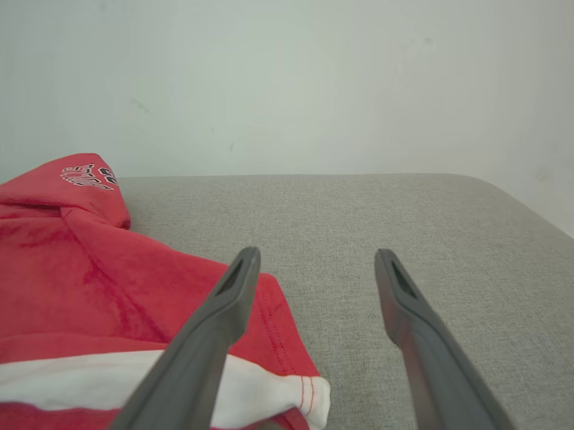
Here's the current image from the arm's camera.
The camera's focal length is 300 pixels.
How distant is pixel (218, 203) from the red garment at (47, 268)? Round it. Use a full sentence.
The vector from the red garment at (47, 268) to pixel (218, 203) has a length of 17 cm.
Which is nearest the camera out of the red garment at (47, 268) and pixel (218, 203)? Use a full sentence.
Of the red garment at (47, 268) and pixel (218, 203), nearest the camera position is the red garment at (47, 268).
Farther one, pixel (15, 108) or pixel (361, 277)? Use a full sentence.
Between pixel (15, 108) and pixel (361, 277), the object deeper in the scene is pixel (15, 108).
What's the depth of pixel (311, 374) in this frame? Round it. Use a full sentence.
Pixel (311, 374) has a depth from the camera of 16 cm.
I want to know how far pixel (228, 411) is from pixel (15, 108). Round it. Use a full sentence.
The vector from pixel (228, 411) to pixel (15, 108) has a length of 75 cm.
